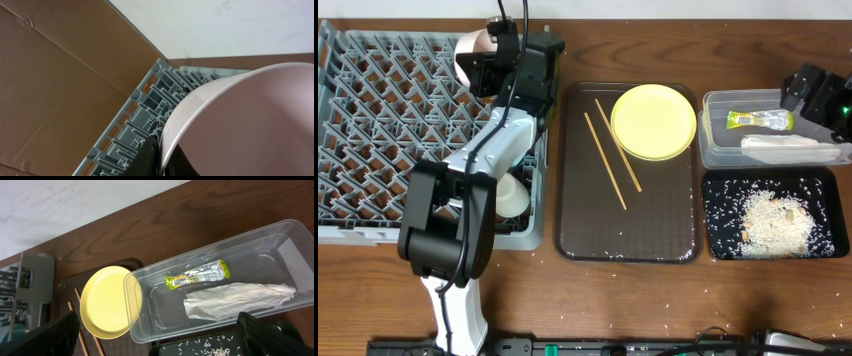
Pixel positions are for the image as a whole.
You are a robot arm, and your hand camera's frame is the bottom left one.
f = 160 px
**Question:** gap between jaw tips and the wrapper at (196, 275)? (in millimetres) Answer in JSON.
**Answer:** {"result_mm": 258}

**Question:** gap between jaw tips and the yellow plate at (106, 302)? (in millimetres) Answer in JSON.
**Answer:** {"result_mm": 371}

